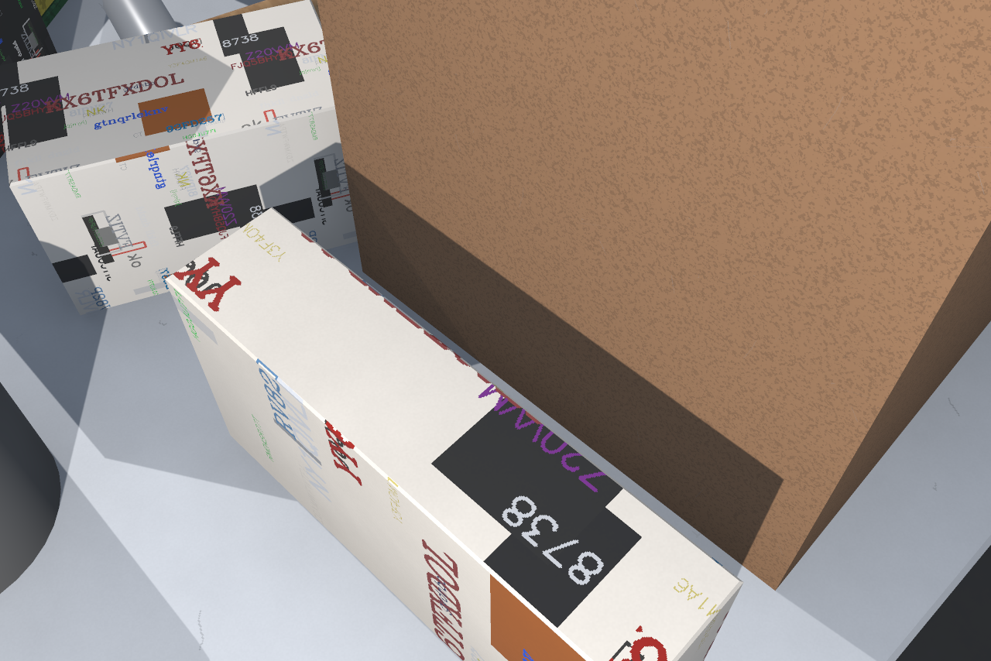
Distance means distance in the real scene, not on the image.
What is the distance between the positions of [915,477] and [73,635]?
0.289 m

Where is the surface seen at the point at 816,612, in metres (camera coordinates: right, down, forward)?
(0.104, 0.091, 0.325)

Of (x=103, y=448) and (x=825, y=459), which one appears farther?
(x=103, y=448)

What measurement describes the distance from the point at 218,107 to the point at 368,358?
5.51 inches

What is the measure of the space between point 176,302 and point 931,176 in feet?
0.686

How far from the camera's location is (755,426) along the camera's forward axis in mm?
280

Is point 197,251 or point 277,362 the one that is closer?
point 277,362

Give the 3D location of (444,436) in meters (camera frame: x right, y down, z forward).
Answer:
(-0.013, 0.027, 0.259)

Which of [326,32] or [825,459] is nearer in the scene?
[825,459]

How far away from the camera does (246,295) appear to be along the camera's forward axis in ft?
0.941

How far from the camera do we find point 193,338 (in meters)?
0.311

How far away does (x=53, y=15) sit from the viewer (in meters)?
0.508

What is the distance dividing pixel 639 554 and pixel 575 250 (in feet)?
0.303

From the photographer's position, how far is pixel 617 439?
1.122 ft

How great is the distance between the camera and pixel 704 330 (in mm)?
269

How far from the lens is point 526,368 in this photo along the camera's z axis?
14.08 inches

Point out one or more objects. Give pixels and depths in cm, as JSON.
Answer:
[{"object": "box", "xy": [174, 148], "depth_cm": 35.0}]

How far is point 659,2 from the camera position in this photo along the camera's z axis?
8.27 inches
